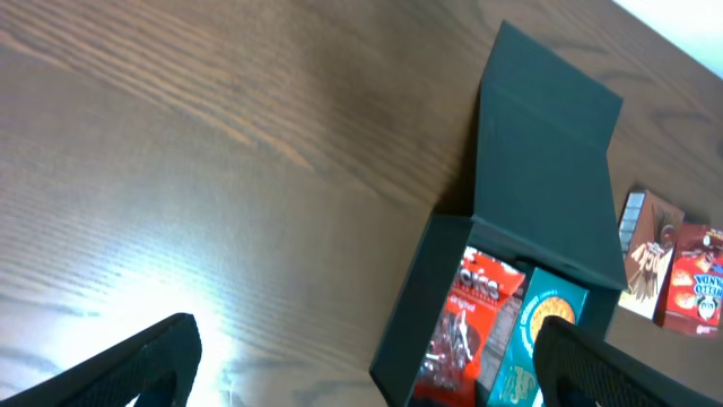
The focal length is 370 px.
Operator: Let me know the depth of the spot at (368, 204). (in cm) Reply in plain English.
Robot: The image puts the spot at (368, 204) at a depth of 38.1 cm.
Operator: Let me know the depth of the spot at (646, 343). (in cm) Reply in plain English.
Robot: The image puts the spot at (646, 343) at a depth of 50.0 cm.
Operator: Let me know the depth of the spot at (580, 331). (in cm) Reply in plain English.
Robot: The image puts the spot at (580, 331) at a depth of 8.0 cm.
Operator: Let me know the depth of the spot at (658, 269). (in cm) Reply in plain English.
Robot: The image puts the spot at (658, 269) at a depth of 46.3 cm.
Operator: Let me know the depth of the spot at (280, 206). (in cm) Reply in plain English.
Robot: The image puts the spot at (280, 206) at a depth of 35.6 cm.
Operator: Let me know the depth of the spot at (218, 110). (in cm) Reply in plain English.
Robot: The image puts the spot at (218, 110) at a depth of 33.7 cm.
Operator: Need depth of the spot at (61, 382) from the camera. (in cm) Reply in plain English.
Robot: The spot at (61, 382) has a depth from the camera of 6.0 cm.
